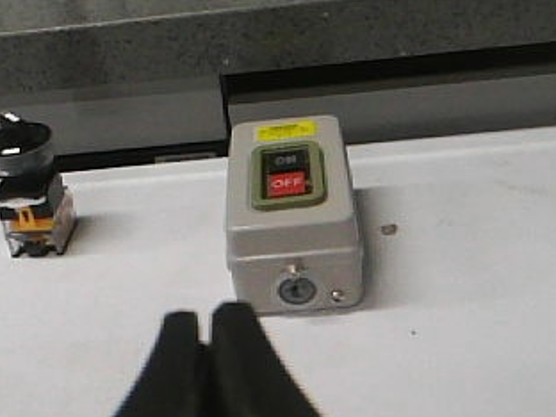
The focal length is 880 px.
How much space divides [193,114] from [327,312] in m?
0.176

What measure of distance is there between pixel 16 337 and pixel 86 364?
0.139 ft

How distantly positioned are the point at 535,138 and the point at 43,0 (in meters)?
0.303

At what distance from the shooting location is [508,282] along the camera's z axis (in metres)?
0.406

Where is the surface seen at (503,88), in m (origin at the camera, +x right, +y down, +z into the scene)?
(0.128, -0.069, 0.510)

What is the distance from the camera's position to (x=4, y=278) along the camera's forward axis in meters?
0.445

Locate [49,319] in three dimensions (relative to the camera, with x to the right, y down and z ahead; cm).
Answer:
(-10.8, 5.3, 41.4)

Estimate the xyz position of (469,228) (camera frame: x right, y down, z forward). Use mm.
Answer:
(93, 9, 443)

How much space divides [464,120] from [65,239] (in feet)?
0.785

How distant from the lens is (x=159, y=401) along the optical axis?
0.289ft

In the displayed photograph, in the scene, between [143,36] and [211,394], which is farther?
[143,36]

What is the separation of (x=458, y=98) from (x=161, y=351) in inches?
17.26

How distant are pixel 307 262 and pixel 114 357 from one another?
0.309 ft

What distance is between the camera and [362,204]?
470 millimetres

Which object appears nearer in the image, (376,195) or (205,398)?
(205,398)

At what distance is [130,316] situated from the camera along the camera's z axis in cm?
41.1

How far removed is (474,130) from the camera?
52.4cm

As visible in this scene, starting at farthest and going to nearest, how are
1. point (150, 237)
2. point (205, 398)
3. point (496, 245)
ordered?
point (150, 237)
point (496, 245)
point (205, 398)

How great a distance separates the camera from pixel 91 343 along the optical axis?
397mm

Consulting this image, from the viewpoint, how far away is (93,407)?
36.4 cm

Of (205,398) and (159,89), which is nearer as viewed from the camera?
(205,398)

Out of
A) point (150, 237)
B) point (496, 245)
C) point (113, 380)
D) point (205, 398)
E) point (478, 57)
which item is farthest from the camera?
point (478, 57)

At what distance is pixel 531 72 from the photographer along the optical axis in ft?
1.660
